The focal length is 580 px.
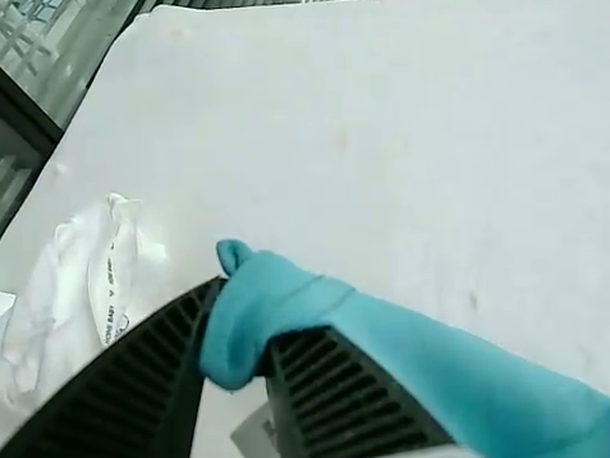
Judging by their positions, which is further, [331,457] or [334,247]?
[334,247]

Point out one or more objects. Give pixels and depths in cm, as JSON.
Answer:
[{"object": "crumpled white garment", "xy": [69, 289], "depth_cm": 40.1}]

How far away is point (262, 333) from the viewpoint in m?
0.117

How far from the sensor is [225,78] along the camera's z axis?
0.541 m

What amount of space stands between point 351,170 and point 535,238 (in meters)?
0.138

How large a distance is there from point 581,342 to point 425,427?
0.283 meters

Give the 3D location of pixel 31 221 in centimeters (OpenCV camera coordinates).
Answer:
(-25.1, -0.6, 51.7)

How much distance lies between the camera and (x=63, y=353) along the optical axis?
368 mm

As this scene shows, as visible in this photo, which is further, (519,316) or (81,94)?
(81,94)

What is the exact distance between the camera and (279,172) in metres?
0.461

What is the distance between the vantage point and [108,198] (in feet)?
1.495

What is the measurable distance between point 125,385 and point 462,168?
0.355 m

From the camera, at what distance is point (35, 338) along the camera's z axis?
0.382 m

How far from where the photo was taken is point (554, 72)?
436 mm

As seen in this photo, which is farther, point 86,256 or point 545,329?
point 86,256

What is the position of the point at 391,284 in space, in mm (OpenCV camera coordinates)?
(57, 36, 384)

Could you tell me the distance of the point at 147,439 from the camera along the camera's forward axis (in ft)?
0.287
